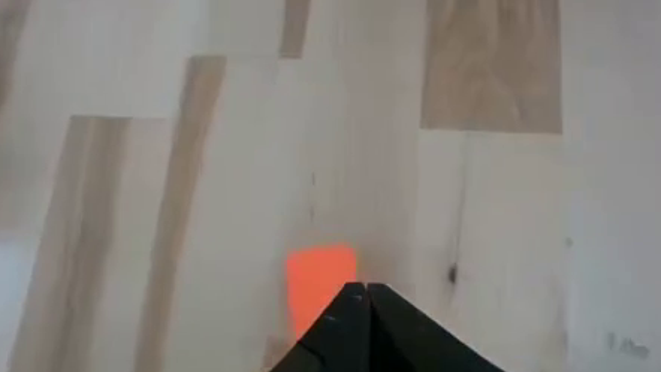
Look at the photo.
Taking depth into account, what's the distance between the point at (172, 147) and the point at (150, 62) (millimetres)? Taking depth into account, the point at (172, 147) and the point at (150, 62) are 37 millimeters apart.
Checking: how far is the point at (510, 183) from my camera right now (millimetres)? The distance between the camera and the point at (510, 183) comes out to 158 millimeters.
What distance is the point at (75, 130) from the camera at (millimetres)? The camera is separated from the point at (75, 130) by 181 millimeters.
How far do you reckon the point at (425, 97) is from the point at (151, 271) (millimetres)? Straight-line distance, the point at (425, 97) to the point at (151, 271): 110 millimeters.
